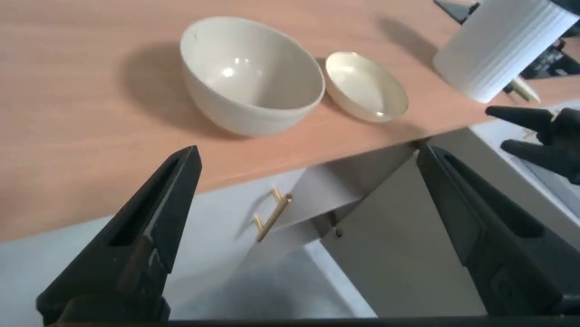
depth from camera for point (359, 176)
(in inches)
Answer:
32.7 in
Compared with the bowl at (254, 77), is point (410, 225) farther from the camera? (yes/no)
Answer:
Yes
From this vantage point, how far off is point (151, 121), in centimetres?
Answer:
25.4 cm
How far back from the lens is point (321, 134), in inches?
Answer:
13.3 in
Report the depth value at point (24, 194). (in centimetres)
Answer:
17.9 cm
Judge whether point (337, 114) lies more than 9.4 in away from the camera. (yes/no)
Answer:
Yes
